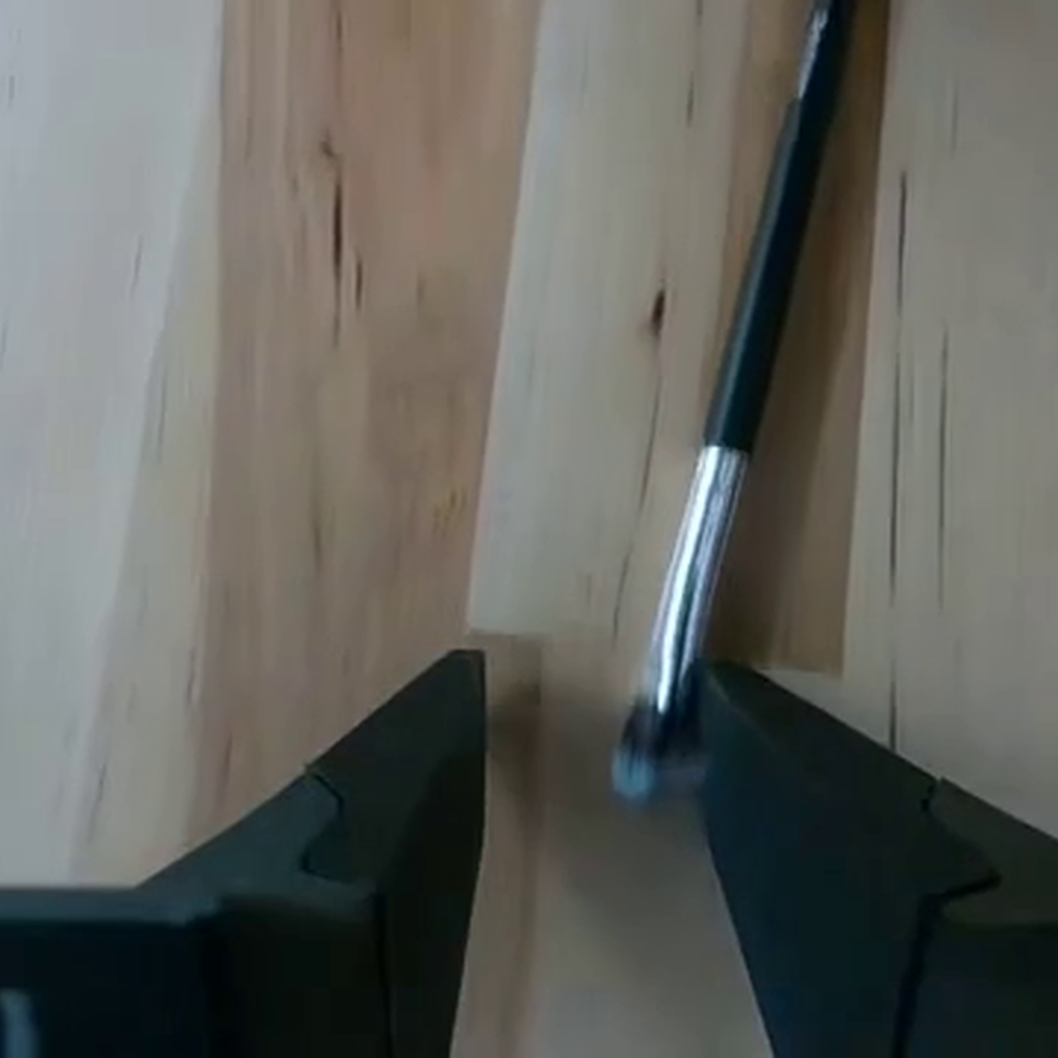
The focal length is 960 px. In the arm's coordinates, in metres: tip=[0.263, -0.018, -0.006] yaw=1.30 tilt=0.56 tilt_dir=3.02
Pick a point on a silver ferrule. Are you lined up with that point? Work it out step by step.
Silver ferrule: pixel (677, 642)
Spot straight below the gripper: (611, 704)
Offset right in the image: about 0.007 m
Offset up in the image: about 0.007 m
Image right, in the arm's axes = (cos(yaw), sin(yaw)) = (cos(1.30), sin(1.30)) = (0.267, 0.964)
Image up, in the arm's axes = (-sin(yaw), cos(yaw)) = (-0.964, 0.267)
Move = offset right * image right + offset up * image up = 0.007 * (0.267, 0.964) + 0.007 * (-0.964, 0.267) = (-0.005, 0.009) m
Target = tip + move = (0.263, -0.018) + (-0.005, 0.009) = (0.258, -0.009) m
Length of the move = sqrt((-0.005)^2 + 0.009^2) = 0.010 m
Lined up (within 0.02 m)? 0.010 < 0.02, so yes
